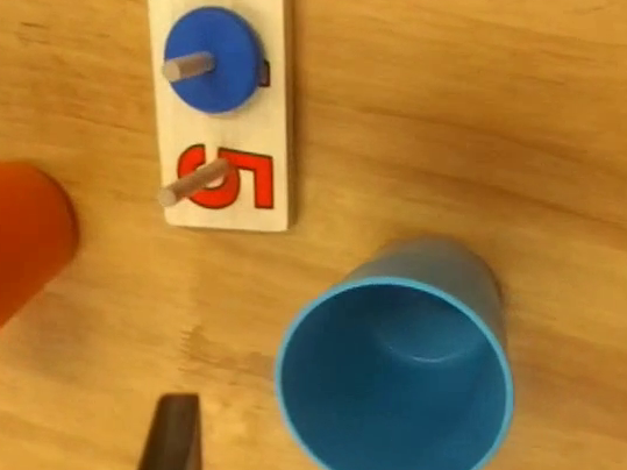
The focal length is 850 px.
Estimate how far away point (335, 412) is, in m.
0.30
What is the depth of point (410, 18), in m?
0.31
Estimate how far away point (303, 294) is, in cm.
36.3
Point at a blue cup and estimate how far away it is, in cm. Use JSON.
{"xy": [391, 365], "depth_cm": 34.5}
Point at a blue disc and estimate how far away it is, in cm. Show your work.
Position in the image: (211, 31)
Opposite edges: (201, 8), (229, 110)
Apparent span = sqrt((229 - 201)^2 + (110 - 8)^2) = 106 px
True span: about 3.8 cm
Distance = focal length * true span / apparent span = 850 * 3.8 / 106 = 30.5 cm
